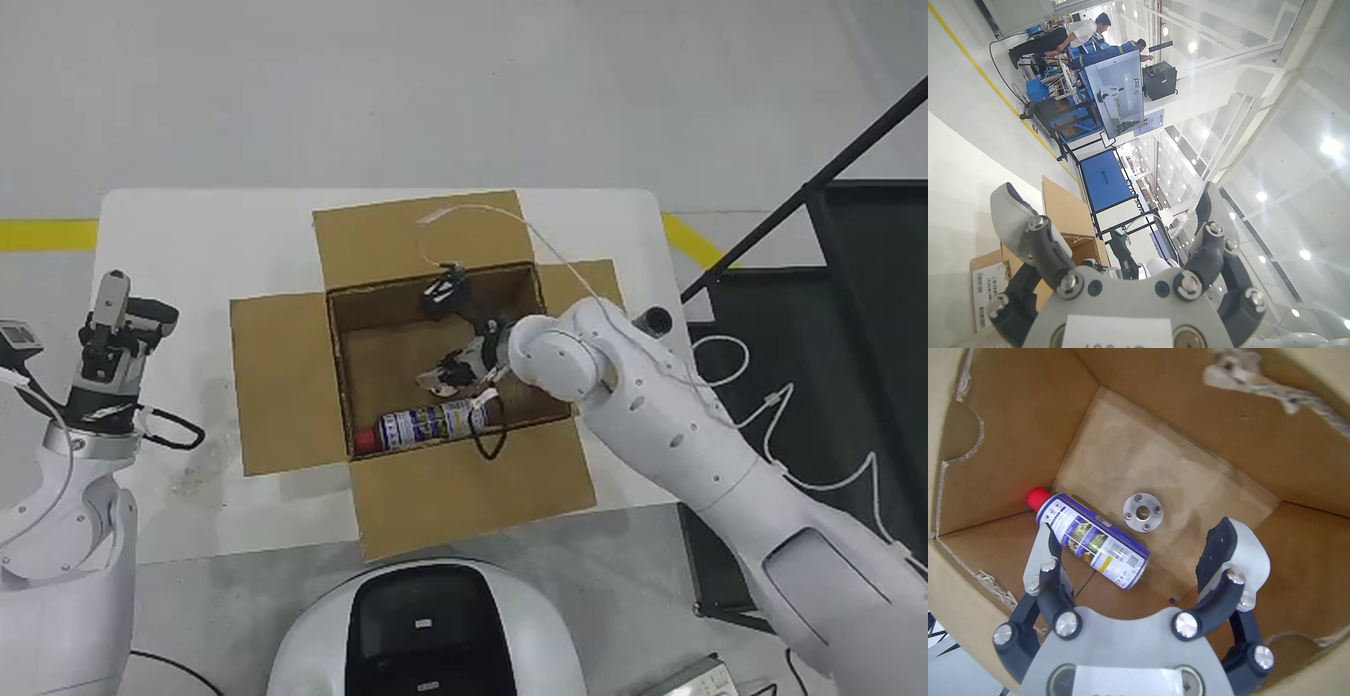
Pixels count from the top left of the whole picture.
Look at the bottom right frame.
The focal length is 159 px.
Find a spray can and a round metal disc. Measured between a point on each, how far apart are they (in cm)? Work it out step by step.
Spray can: at (1092, 537), depth ≈ 20.3 cm
Round metal disc: at (1143, 512), depth ≈ 22.4 cm
Gap in the image plane ≈ 7.4 cm
Depth gap = 22.4 − 20.3 = 2.1 cm
Distance = √(gap in the image plane² + depth gap²) = √(7.4² + 2.1²) = 7.7 cm
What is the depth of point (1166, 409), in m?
0.163
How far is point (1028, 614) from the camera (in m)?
0.075
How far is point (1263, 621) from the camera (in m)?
0.124
